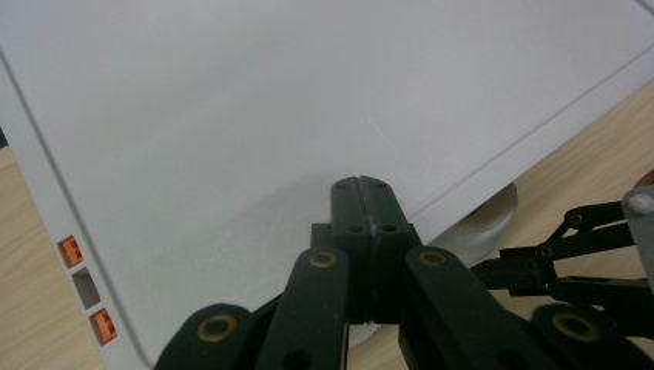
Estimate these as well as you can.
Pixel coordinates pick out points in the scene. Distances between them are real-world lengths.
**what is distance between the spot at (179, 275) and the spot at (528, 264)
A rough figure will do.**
172 mm

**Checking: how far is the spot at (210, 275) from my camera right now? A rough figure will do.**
108 mm

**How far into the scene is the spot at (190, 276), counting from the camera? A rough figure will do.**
107 mm

